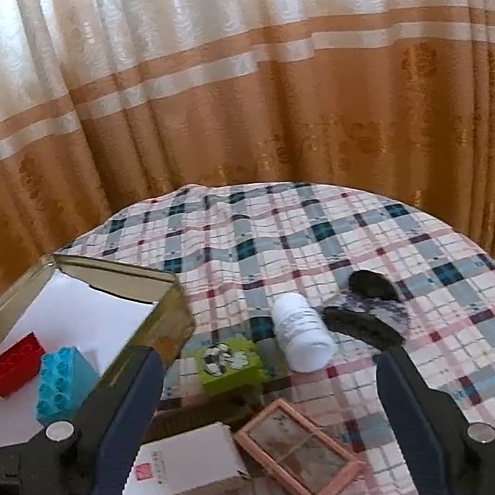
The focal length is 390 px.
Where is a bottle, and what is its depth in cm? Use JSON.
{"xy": [307, 344], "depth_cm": 25.4}
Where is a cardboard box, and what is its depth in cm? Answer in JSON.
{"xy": [194, 465], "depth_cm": 20.1}
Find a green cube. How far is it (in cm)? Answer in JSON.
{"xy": [229, 364], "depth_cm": 25.4}
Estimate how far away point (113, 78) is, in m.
0.564
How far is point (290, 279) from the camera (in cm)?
35.1
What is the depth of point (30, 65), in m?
0.568
